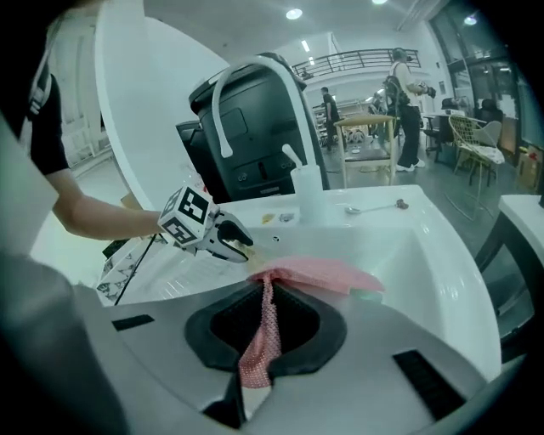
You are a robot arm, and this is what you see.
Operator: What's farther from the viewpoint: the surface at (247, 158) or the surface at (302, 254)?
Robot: The surface at (247, 158)
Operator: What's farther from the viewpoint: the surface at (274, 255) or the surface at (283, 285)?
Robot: The surface at (274, 255)
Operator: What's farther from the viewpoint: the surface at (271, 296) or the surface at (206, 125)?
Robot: The surface at (206, 125)
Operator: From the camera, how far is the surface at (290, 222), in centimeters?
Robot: 30.5 centimeters
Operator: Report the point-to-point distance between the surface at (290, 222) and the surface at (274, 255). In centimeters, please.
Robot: 11.3 centimeters
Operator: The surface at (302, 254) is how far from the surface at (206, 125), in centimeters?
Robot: 75.7 centimeters
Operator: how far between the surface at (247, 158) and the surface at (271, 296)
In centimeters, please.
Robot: 61.8 centimeters
